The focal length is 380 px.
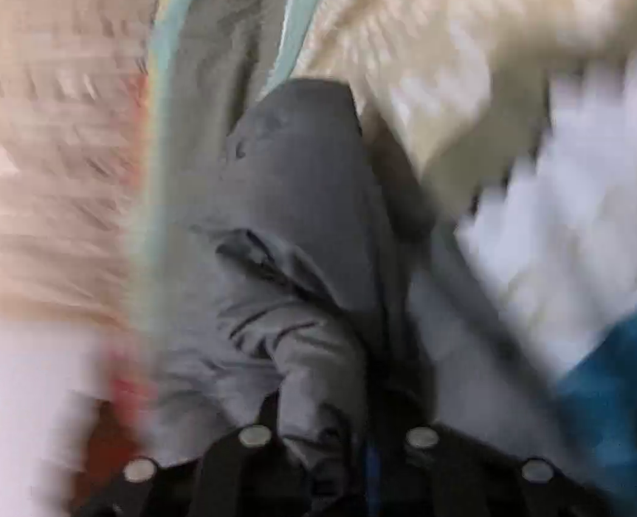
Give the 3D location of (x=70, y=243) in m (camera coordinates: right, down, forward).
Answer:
(-1.076, -0.078, 1.370)

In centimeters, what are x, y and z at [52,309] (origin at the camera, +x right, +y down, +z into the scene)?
(-132.8, 23.1, 150.9)

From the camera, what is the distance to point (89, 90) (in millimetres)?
1052

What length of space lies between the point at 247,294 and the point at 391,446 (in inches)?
2.29

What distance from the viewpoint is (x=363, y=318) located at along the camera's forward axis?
0.337 feet

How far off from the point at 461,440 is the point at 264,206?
0.275ft

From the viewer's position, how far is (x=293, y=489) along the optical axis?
66 mm

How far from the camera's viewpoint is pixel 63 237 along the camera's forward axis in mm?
1335

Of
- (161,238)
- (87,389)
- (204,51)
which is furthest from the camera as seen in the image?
(87,389)

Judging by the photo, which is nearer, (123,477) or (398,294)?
(123,477)

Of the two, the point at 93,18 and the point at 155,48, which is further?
the point at 93,18

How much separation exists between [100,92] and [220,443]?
4.620 ft

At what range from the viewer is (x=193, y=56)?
48.3 cm

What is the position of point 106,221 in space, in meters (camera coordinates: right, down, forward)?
(-0.888, -0.165, 1.383)

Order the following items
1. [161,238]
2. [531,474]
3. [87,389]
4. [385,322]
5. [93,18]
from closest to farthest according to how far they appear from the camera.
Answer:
[531,474]
[385,322]
[161,238]
[93,18]
[87,389]

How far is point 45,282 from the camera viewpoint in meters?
1.41

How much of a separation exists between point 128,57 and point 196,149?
861 mm

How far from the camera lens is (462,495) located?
0.186 ft

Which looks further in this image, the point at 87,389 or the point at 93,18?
the point at 87,389

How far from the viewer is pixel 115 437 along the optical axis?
3.937ft

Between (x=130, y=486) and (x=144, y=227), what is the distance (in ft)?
2.54

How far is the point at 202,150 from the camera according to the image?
0.55m

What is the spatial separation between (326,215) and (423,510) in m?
0.08
